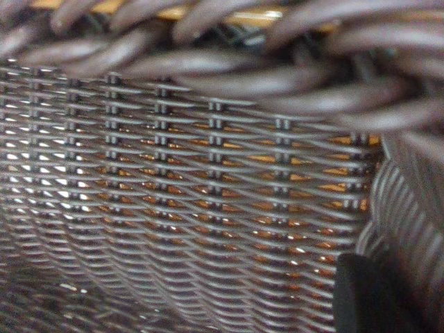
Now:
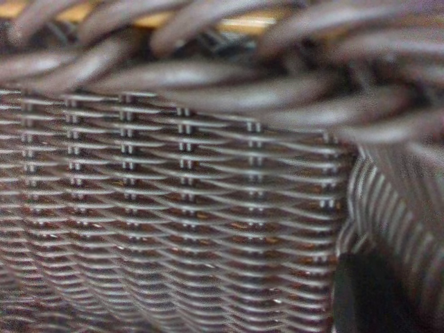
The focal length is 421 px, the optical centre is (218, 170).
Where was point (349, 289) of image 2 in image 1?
on the gripper
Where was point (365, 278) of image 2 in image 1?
on the gripper
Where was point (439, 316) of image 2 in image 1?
on the gripper
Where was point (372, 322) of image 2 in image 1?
on the gripper
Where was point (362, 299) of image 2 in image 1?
on the gripper
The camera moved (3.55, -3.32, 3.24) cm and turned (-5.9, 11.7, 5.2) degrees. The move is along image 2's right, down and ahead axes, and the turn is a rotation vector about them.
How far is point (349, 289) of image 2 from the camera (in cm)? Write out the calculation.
In image 1: it moves with the camera, so can't triangulate
Estimated depth ≈ 10.9 cm
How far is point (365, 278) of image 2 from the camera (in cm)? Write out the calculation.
In image 1: it moves with the camera, so can't triangulate
Estimated depth ≈ 10.6 cm
